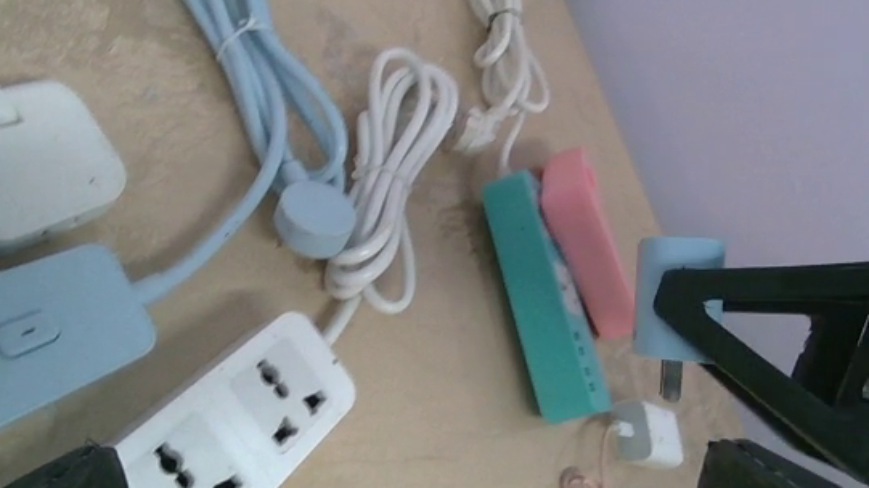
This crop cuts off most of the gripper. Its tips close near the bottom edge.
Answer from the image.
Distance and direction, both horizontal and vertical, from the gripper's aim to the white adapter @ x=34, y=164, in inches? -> 5.3 inches to the left, 0.2 inches up
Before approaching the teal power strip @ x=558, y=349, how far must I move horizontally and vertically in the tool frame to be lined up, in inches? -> 3.5 inches to the right, 5.4 inches down
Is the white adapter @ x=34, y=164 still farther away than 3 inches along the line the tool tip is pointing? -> yes
